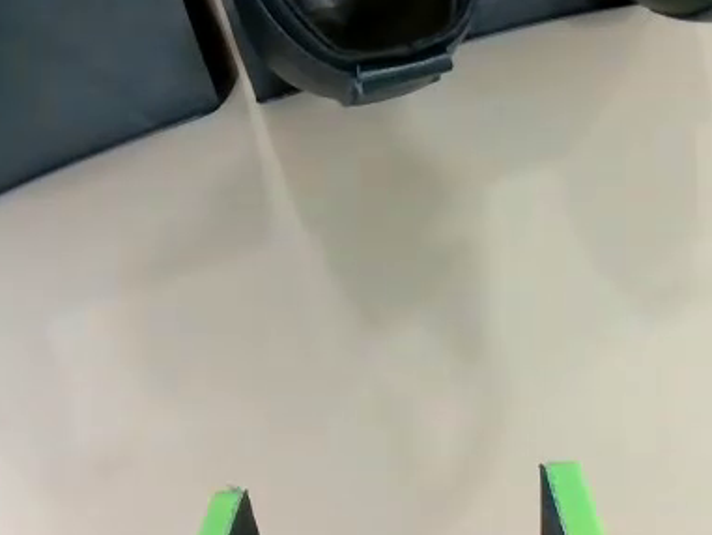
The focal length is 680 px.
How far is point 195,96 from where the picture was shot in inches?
9.84

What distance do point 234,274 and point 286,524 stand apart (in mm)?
146

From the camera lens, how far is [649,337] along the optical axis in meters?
0.34

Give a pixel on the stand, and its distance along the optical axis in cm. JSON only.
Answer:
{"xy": [14, 45], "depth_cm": 23.2}

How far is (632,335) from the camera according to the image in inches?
13.48

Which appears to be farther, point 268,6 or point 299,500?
point 299,500

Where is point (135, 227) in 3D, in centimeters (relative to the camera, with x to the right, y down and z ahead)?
(-10.9, -2.1, 32.3)

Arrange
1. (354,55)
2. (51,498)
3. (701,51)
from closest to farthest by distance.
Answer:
1. (354,55)
2. (701,51)
3. (51,498)

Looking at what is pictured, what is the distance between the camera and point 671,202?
1.073 ft

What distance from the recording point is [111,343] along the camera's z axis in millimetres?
336

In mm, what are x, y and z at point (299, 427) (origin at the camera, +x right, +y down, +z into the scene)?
(-30, 83, 349)

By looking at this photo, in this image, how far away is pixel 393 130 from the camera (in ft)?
1.04

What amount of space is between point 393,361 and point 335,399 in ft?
0.12

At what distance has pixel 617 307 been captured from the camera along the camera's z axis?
0.34 m

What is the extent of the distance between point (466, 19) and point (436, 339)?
206mm

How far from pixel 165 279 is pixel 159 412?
0.238 feet

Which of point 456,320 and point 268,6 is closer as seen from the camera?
point 268,6

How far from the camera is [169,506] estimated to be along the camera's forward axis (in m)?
0.36
